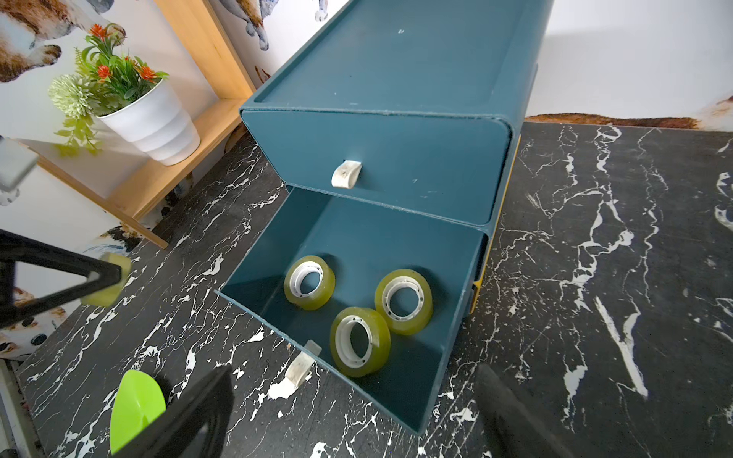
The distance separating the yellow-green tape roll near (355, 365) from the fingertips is eleven centimetres.
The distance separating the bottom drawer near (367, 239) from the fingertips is eighteen centimetres.
